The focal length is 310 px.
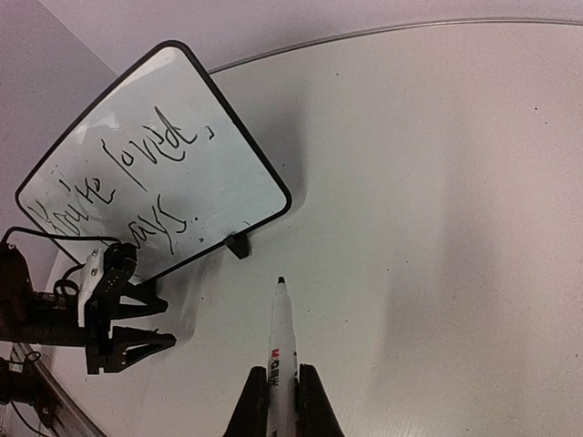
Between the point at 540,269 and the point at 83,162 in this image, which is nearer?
the point at 540,269

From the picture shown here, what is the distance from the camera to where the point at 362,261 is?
294 mm

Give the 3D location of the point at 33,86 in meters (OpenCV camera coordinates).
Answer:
(-0.623, -0.328, 0.556)

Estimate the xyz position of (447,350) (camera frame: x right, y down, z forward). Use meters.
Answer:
(0.136, 0.109, 0.221)

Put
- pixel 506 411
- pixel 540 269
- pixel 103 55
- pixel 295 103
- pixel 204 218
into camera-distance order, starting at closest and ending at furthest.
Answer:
pixel 506 411 < pixel 540 269 < pixel 204 218 < pixel 295 103 < pixel 103 55

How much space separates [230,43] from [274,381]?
2.226ft

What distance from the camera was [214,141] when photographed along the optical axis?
0.28 meters

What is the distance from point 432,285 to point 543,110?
0.25 metres

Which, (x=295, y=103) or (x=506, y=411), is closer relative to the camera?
(x=506, y=411)

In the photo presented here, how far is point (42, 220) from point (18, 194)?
0.157 ft

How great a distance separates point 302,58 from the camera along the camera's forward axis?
49.5 cm

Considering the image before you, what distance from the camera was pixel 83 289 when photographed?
246 millimetres

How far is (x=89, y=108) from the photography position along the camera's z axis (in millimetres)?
253

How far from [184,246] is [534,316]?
0.37 meters

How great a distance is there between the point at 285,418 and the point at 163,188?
28.4 cm

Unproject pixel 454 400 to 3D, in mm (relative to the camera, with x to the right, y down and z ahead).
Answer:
(137, 147, 200)

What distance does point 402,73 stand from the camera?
0.38 metres

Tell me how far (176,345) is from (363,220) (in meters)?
0.27

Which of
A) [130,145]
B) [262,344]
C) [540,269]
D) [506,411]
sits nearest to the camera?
[506,411]

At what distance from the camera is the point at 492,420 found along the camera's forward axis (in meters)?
0.18

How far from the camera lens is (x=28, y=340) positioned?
0.743ft

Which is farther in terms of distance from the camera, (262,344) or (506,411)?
(262,344)

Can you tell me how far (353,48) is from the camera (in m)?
0.45
